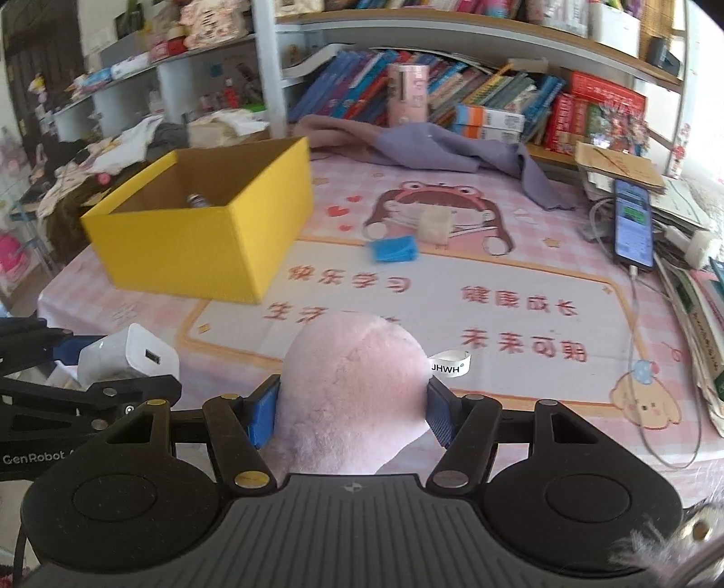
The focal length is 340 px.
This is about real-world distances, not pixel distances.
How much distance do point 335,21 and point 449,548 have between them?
2.890 ft

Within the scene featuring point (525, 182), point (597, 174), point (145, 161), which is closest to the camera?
point (597, 174)

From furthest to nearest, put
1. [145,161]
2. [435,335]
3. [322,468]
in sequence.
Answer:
[145,161] → [435,335] → [322,468]

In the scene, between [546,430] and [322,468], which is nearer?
[546,430]

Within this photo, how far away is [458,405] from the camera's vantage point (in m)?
0.10

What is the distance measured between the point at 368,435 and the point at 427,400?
0.03 meters

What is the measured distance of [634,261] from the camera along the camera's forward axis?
35.8 centimetres

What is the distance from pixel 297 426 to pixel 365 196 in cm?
47.3

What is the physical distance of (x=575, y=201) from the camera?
0.53 m

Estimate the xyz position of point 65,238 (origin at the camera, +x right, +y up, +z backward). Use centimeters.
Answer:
(-78.3, 17.2, -66.5)

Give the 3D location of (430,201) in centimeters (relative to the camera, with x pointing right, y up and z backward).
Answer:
(12.6, 16.0, -51.3)

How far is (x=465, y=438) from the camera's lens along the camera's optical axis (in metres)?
0.07

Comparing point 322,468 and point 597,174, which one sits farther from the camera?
point 597,174

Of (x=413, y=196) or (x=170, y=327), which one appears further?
(x=413, y=196)

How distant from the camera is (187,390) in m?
0.28

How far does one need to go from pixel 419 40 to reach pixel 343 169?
1.542 ft

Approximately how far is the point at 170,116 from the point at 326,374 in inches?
42.64

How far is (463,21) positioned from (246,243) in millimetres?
635

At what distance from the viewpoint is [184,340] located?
320mm

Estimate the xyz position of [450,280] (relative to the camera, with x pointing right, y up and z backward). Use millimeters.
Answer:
(112, 24, -371)

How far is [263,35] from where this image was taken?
1.818 ft

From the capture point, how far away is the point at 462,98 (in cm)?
62.8

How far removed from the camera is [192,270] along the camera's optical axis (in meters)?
0.33
